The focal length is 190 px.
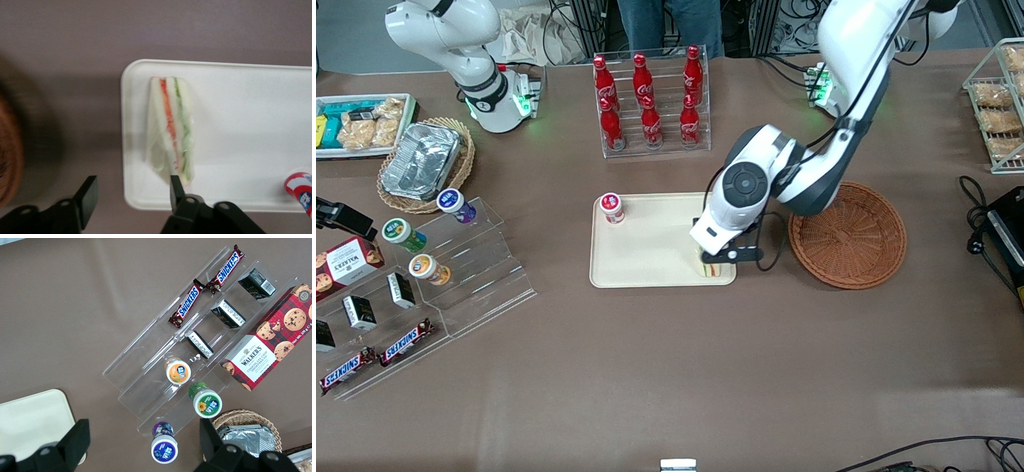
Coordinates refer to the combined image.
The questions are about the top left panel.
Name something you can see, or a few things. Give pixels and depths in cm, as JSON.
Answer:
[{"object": "sandwich", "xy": [171, 129], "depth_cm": 24.5}]

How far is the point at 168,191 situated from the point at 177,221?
0.275 meters

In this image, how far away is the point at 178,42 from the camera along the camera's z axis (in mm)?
263

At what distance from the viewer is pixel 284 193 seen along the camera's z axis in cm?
35.2

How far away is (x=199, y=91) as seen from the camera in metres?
0.285

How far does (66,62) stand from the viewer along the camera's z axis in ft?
0.887

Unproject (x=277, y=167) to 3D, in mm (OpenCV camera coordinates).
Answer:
(213, 86, 333)

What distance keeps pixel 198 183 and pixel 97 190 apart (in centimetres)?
23.6

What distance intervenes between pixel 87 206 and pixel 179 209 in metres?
0.063

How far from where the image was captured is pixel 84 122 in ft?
0.991

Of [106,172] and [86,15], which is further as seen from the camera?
[106,172]

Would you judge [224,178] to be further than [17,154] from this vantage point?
Yes

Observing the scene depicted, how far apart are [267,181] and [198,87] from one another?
223 millimetres

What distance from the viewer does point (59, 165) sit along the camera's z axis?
32.9cm

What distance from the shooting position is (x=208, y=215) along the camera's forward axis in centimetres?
10.6

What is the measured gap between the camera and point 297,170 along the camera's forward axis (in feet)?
1.101

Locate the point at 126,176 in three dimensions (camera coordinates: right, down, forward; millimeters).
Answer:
(-55, 101, 335)
